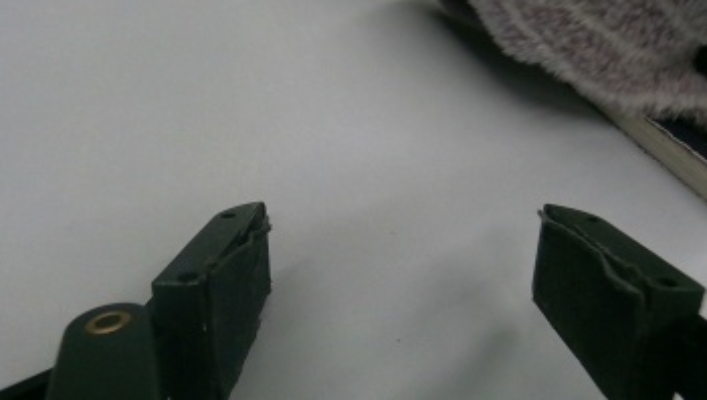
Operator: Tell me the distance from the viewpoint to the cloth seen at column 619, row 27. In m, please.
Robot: Estimated at 0.133m.
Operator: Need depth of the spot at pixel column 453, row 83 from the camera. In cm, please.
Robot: Roughly 15.6cm from the viewpoint.
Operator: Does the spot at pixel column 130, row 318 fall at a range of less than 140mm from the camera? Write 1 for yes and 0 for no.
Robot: 1
